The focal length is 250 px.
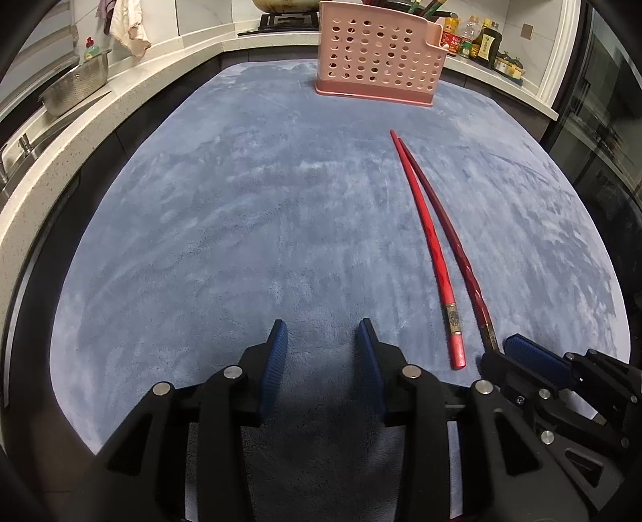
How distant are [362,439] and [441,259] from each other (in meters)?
0.120

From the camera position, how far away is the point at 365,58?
244 millimetres

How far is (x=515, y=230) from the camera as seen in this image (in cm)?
17.9

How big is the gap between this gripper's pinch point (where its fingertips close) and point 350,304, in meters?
0.021

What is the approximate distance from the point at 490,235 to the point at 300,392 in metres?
0.186

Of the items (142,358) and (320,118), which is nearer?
(142,358)

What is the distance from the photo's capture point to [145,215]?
0.167 meters

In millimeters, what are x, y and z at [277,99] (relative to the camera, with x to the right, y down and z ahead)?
(-60, -217, 280)

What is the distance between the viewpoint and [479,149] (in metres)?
0.249

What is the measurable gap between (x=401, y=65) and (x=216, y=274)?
1.142 feet

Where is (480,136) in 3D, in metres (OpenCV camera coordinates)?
(0.232, -0.181, 0.273)

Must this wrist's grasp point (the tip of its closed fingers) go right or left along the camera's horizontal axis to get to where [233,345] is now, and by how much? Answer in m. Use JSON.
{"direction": "left", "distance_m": 0.048}

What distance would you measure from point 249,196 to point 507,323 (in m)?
0.211

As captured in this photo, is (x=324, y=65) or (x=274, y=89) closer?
(x=324, y=65)

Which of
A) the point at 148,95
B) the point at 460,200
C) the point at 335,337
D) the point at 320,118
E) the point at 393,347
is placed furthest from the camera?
the point at 148,95

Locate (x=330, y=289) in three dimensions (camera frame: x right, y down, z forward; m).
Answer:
(0.005, 0.017, 0.142)

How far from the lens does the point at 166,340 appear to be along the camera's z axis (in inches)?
4.71

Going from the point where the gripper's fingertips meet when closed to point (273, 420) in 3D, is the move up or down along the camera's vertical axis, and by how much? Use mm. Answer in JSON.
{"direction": "down", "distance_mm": 45}

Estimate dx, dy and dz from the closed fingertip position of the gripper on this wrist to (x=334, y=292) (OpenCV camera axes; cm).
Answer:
(0.8, -1.6, 1.1)

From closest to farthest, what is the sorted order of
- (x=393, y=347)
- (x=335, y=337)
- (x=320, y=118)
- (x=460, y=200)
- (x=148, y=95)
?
(x=393, y=347), (x=335, y=337), (x=460, y=200), (x=320, y=118), (x=148, y=95)

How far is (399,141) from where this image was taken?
22.9cm

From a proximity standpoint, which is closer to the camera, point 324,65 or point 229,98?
point 324,65

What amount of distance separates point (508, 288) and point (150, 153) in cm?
37.6

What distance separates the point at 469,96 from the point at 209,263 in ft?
2.012

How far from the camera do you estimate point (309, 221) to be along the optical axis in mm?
167

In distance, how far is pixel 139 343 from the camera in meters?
0.116

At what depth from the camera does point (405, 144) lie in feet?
0.756
